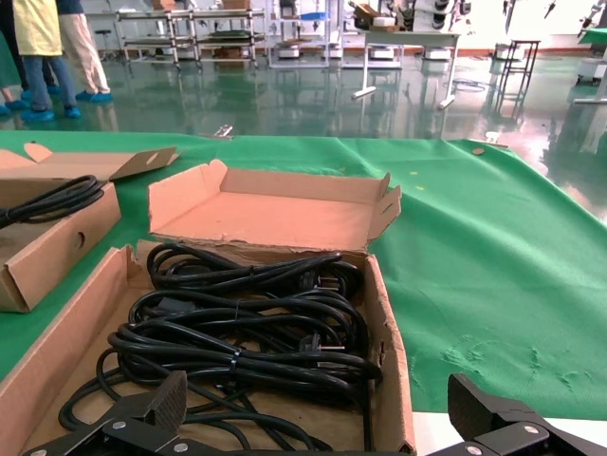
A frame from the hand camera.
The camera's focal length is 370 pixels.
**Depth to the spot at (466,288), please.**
~366 mm

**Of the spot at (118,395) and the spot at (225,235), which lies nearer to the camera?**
the spot at (118,395)

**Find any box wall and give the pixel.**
(388,352)

